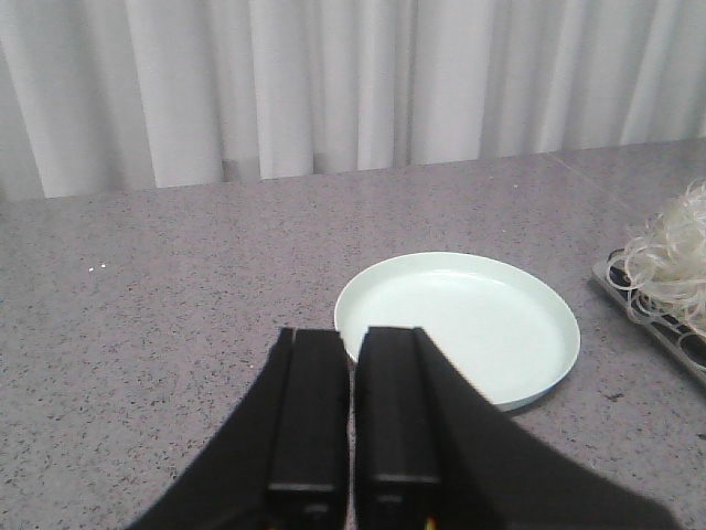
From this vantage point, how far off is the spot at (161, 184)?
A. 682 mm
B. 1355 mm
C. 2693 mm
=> A.
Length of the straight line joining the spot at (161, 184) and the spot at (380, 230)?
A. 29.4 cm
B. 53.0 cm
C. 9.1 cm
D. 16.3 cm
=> A.
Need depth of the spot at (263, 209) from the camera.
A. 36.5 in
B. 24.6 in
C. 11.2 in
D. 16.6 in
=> B.
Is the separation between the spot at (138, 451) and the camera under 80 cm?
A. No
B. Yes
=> B.
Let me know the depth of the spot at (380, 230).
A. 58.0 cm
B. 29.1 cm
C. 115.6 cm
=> A.
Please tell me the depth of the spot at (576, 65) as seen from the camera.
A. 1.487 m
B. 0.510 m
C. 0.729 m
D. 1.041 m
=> C.
